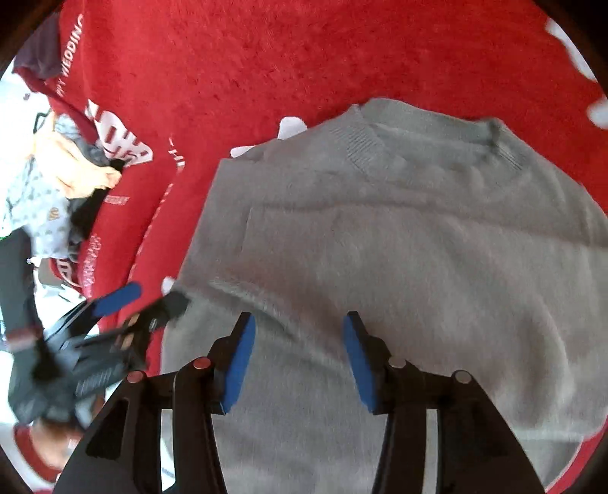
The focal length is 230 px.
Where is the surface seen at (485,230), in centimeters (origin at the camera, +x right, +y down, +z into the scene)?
(13.7, -2.0, 12.9)

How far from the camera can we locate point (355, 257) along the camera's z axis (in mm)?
164

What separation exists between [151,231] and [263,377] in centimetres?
34.0

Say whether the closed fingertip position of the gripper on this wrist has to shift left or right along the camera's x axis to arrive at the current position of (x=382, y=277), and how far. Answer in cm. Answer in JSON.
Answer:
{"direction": "right", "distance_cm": 5.7}

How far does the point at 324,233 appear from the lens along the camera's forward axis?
0.180 m

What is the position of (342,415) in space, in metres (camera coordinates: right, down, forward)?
(0.028, 0.100, 0.122)

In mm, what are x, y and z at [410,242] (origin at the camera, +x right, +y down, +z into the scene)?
(79, -11, 150)

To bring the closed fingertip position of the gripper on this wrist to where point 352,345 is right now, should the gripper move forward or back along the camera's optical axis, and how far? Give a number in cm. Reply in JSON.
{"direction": "back", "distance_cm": 2.7}

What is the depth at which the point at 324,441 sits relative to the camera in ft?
0.384

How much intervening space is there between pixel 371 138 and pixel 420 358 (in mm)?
180

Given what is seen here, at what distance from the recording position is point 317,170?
8.24 inches

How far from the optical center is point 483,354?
0.359 feet

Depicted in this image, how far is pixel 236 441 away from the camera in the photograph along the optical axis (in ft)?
0.429

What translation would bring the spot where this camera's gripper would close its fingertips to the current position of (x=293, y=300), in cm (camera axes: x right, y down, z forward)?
(-0.4, -0.6, 3.5)

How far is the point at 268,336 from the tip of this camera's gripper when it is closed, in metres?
0.043

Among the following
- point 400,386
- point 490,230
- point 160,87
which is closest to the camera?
point 400,386

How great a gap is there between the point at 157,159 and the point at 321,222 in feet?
1.525

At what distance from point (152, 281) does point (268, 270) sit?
22.4 centimetres

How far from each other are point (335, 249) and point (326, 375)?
8.9 cm

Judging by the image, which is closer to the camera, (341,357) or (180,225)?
(341,357)

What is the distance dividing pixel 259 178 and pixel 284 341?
0.165 meters

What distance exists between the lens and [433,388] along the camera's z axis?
6.6 centimetres

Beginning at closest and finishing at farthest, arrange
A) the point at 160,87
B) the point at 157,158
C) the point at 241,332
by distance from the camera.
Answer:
the point at 241,332
the point at 160,87
the point at 157,158

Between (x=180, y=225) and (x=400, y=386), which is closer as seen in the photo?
(x=400, y=386)

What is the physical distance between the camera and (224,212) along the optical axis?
23.6cm

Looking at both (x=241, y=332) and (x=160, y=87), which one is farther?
(x=160, y=87)

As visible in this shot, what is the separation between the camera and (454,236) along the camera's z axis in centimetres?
13.8
